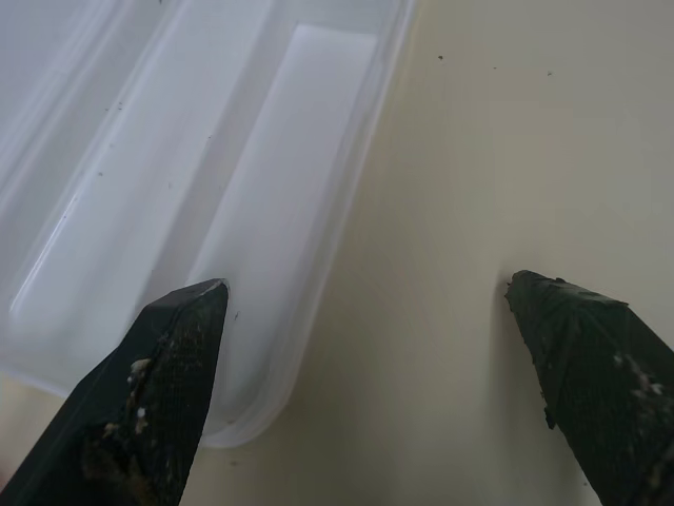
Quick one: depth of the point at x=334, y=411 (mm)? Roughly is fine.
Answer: 100mm
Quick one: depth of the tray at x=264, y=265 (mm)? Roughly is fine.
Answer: 115mm
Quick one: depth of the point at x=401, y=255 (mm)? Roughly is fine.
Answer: 113mm
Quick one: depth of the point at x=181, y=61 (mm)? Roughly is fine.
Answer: 145mm
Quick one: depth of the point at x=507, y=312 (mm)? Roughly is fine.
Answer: 106mm
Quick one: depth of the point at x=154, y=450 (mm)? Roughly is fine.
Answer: 62mm
